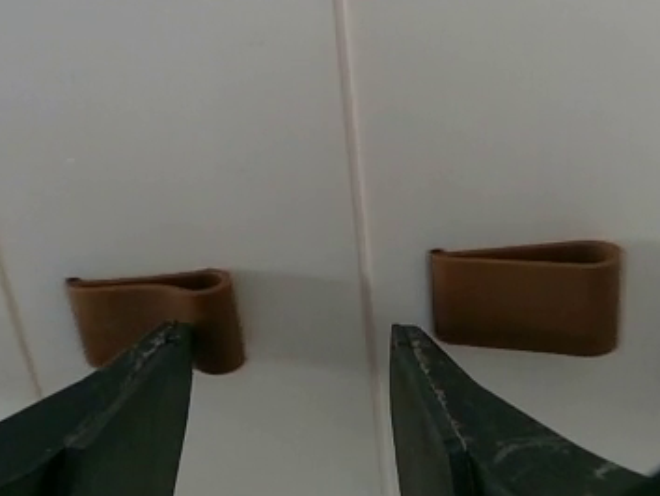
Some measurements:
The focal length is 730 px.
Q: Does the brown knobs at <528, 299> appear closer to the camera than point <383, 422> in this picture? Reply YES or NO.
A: YES
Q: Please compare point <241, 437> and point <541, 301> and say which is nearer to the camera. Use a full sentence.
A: Of point <241, 437> and point <541, 301>, nearest the camera position is point <541, 301>.
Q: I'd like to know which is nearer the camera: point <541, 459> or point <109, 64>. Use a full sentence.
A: When point <541, 459> and point <109, 64> are compared by distance to the camera, the closer is point <541, 459>.
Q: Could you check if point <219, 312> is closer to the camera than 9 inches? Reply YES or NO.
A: YES
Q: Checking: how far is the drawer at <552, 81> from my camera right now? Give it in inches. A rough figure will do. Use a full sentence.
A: In camera coordinates, the drawer at <552, 81> has a depth of 5 inches.
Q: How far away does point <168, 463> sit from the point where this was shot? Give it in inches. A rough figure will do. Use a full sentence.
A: The image puts point <168, 463> at a depth of 5 inches.
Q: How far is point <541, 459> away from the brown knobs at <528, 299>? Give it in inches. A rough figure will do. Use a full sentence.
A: Point <541, 459> and the brown knobs at <528, 299> are 3 inches apart.
